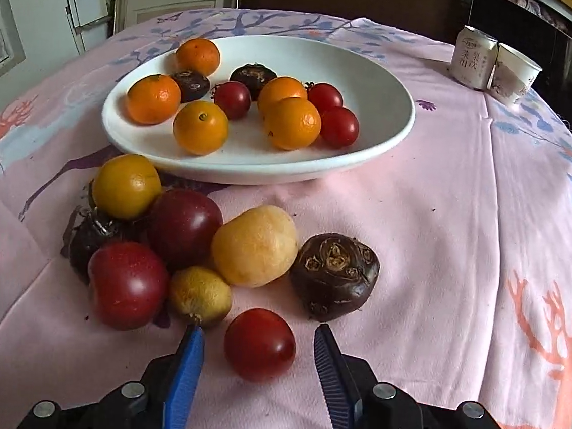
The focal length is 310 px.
Which has fewer pixel columns between it and the image's right edge: the red tomato seen at (259, 341) or the orange fruit seen at (153, 98)?
The red tomato.
Suppose the red tomato seen at (259, 341) stays put and the orange fruit seen at (153, 98) is blown toward it. Would the orange fruit seen at (153, 98) drift to the right in the photo?
Yes.
To slide the white oval plate seen at (373, 94) toward the centre of the photo, which side of it should you push on, left or right?
Right.
